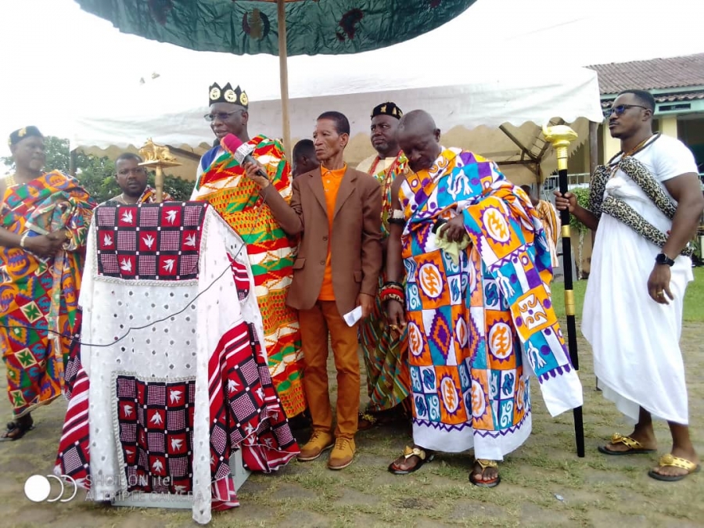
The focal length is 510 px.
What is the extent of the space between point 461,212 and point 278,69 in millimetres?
3688

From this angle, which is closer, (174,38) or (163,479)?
(163,479)

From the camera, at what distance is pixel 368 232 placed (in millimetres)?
3139

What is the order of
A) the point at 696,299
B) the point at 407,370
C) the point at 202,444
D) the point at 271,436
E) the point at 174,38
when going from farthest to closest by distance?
the point at 696,299
the point at 174,38
the point at 407,370
the point at 271,436
the point at 202,444

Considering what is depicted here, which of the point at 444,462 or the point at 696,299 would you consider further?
the point at 696,299

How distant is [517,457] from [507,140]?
5405mm

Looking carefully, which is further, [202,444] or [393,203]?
[393,203]

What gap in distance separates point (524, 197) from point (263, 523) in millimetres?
2119

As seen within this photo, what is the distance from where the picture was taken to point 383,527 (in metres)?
2.31

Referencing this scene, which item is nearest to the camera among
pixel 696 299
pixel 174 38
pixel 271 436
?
pixel 271 436

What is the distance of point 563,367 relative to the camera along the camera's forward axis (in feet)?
8.75

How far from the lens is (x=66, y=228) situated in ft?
12.5

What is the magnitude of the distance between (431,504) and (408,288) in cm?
113

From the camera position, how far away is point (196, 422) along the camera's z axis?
2352mm

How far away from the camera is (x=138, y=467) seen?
2572 mm

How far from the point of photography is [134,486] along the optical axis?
2580mm

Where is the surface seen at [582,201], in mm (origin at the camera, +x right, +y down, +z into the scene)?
(5370, -1459, 11992)

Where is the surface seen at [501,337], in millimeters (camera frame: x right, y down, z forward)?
(782, 386, 2699)

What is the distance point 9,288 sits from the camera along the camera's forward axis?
147 inches

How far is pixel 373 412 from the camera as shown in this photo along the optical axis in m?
3.77

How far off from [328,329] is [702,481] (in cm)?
213

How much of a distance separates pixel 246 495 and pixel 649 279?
93.8 inches

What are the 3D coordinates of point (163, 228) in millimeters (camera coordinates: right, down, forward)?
(-914, -170, 2490)
